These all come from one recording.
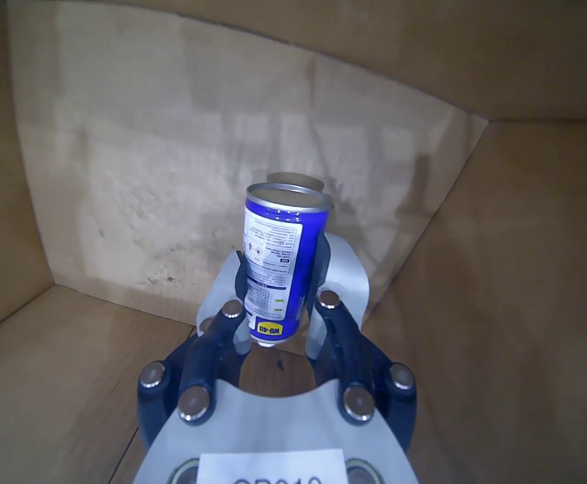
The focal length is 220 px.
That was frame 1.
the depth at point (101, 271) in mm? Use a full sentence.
Relative to the camera, point (101, 271) sits at a depth of 193 mm.
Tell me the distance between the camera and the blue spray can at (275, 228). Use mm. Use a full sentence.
Along the camera's viewing axis, the blue spray can at (275, 228) is 106 mm out.
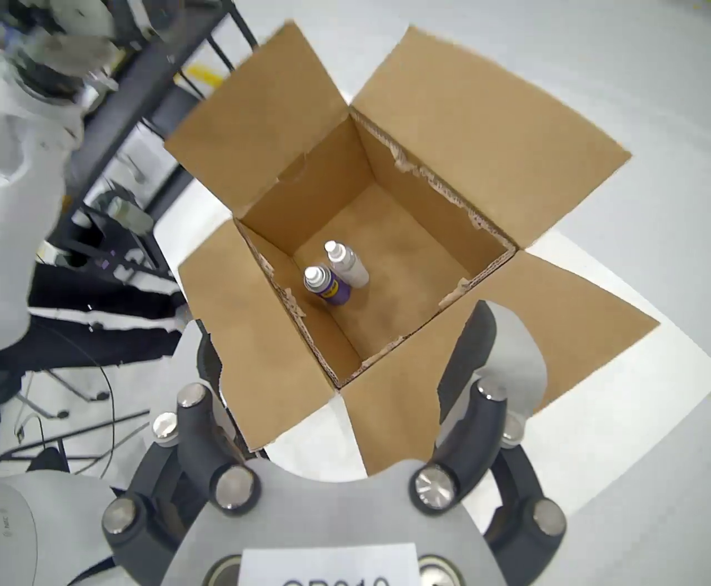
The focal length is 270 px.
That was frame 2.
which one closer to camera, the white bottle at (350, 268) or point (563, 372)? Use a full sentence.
The white bottle at (350, 268) and point (563, 372) differ in depth, and the closer of them is point (563, 372).
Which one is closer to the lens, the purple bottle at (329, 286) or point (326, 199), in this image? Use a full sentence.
Of point (326, 199) and the purple bottle at (329, 286), the one nearer the lens is the purple bottle at (329, 286).
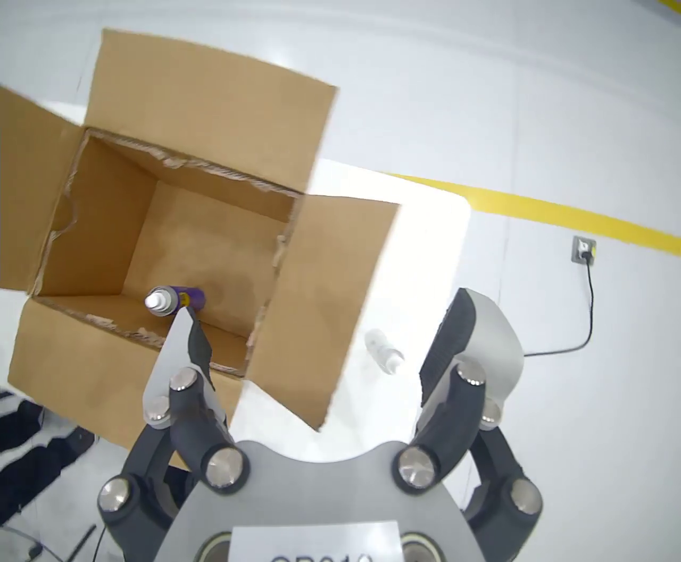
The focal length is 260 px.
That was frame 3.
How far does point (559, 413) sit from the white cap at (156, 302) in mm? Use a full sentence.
From the white cap at (156, 302) to point (559, 413) it is 1558 mm.
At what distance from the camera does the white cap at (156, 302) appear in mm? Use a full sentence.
The white cap at (156, 302) appears at a camera distance of 353 mm.
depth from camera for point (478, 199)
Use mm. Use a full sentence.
The depth of point (478, 199) is 1114 mm.
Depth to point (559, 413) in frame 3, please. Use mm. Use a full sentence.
The estimated depth of point (559, 413) in frame 3 from the camera is 1084 mm.
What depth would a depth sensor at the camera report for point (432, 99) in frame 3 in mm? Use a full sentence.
The distance between the camera and point (432, 99) in frame 3 comes out to 1121 mm.
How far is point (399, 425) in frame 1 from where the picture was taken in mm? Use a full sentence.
The depth of point (399, 425) in frame 1 is 63 mm.
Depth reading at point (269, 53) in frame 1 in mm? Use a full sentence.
The distance between the lens and point (269, 53) in frame 1 is 115 mm.
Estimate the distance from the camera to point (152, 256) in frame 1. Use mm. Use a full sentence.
The depth of point (152, 256) in frame 1 is 180 mm.
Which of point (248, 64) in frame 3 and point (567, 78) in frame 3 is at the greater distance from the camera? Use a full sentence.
Between point (248, 64) in frame 3 and point (567, 78) in frame 3, the object deeper in the scene is point (567, 78) in frame 3.
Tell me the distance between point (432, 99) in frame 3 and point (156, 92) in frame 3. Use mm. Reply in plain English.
Straight-line distance, point (432, 99) in frame 3 to point (156, 92) in frame 3: 1220 mm.
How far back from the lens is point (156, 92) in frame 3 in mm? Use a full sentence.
The distance between the lens and point (156, 92) in frame 3 is 295 mm.
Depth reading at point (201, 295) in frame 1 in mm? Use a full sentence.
The depth of point (201, 295) in frame 1 is 196 mm.
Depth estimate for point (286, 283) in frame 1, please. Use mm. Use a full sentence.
The camera is separated from point (286, 283) in frame 1 by 118 mm.
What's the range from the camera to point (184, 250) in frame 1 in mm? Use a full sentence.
Point (184, 250) in frame 1 appears at a camera distance of 176 mm.
